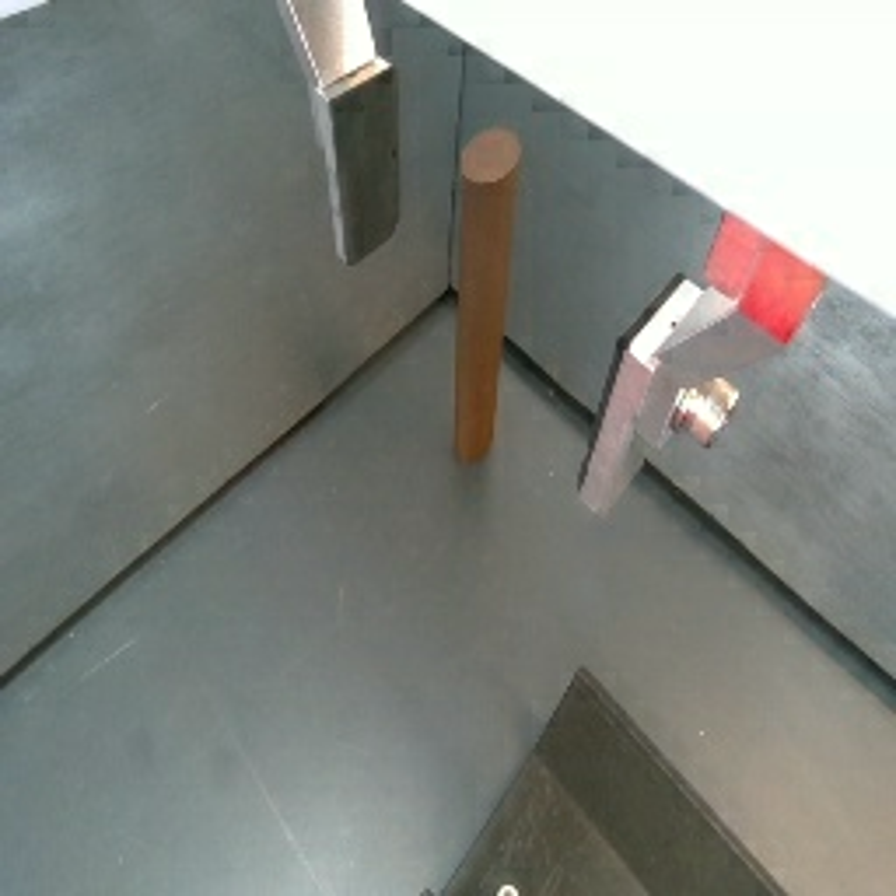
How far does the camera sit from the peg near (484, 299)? 0.264 m
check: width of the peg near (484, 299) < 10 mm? No
